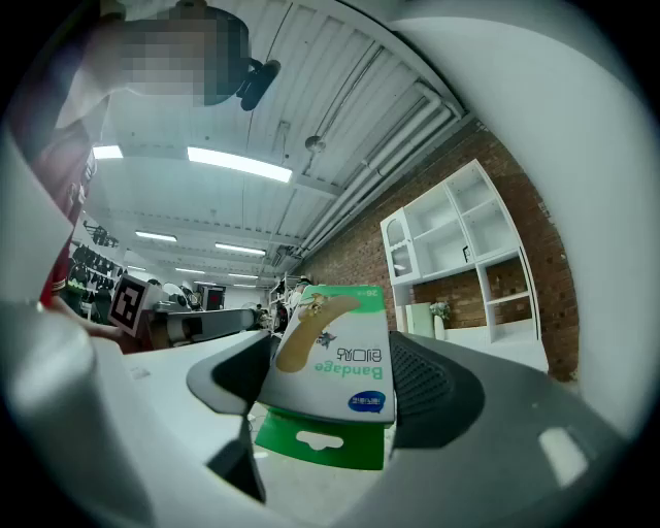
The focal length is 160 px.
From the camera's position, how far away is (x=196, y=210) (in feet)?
8.46

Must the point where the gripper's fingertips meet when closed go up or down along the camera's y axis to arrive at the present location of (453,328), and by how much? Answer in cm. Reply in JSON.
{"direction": "down", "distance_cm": 47.8}

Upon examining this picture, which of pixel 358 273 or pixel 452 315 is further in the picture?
pixel 358 273

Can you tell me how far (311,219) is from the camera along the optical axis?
317.0cm

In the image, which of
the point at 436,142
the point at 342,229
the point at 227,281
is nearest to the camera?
the point at 436,142

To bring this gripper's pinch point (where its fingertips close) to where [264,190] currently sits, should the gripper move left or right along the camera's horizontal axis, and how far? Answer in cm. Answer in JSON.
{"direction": "left", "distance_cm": 105.4}

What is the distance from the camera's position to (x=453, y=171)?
1070mm

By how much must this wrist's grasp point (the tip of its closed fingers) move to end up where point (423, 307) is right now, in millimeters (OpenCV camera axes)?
(741, 312, 992)

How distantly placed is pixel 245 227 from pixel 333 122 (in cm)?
296.5

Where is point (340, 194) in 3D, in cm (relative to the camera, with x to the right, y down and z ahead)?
(16.1, -100.7, 223.1)

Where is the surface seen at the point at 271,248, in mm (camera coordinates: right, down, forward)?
(-1696, -395, 4377)

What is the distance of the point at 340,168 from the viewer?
194.0cm

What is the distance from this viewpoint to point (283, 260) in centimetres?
463.2

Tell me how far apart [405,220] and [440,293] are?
0.69 meters

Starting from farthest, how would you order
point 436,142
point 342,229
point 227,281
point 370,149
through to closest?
point 227,281, point 342,229, point 370,149, point 436,142

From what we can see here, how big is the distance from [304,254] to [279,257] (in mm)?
971

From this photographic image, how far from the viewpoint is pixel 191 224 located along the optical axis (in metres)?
2.87

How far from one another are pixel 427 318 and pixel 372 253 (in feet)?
3.59

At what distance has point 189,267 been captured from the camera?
4.51 metres

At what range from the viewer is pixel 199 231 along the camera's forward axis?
116.60 inches

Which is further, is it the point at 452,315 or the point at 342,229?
the point at 342,229

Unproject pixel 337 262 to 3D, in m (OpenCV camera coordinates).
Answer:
(0.138, 0.016, 2.811)

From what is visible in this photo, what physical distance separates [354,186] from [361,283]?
1280mm

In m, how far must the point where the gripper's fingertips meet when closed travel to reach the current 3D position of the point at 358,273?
2.16

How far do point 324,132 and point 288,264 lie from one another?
403.2 centimetres

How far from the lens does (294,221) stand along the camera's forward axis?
3.23 m
